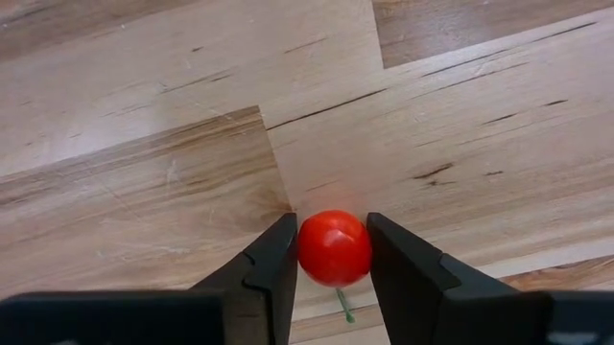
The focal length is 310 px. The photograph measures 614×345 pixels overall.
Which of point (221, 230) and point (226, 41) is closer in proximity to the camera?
point (226, 41)

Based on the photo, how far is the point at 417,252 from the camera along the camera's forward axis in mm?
75

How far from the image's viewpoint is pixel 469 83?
9.8 centimetres

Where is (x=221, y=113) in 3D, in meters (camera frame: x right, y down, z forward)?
(-0.028, -0.020, 0.099)

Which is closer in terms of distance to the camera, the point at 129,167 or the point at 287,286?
the point at 287,286

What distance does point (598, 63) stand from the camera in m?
0.095

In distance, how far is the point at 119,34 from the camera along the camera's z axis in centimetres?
9.2

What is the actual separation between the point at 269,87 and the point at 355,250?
0.057 metres

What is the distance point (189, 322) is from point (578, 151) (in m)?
0.130

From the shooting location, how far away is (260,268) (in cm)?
6.6

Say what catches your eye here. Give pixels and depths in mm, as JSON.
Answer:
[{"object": "thin green stem", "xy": [343, 305], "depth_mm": 126}]

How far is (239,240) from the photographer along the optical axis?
115mm

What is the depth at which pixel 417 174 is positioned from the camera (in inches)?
4.20

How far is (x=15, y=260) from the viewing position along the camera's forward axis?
0.390ft

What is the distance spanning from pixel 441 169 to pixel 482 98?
0.026 metres

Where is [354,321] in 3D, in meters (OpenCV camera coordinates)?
(0.019, 0.061, 0.130)

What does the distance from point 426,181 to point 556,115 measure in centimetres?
4.7
